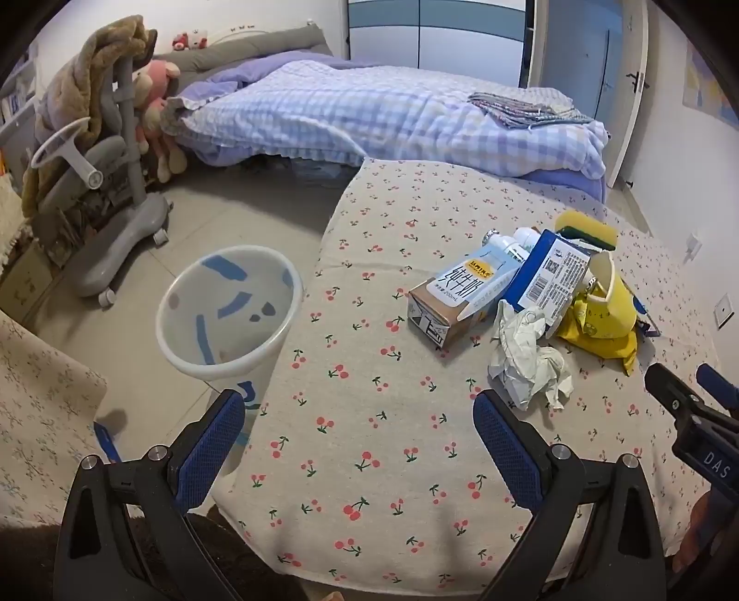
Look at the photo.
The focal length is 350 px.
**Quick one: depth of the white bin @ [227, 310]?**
41.1 cm from the camera.

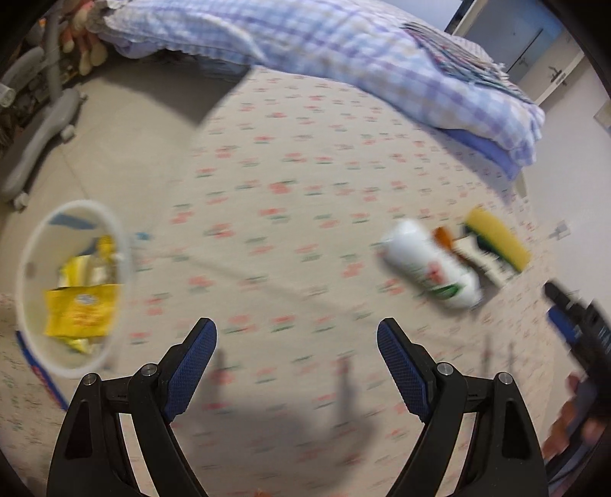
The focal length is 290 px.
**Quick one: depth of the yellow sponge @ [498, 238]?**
17.9 cm from the camera.

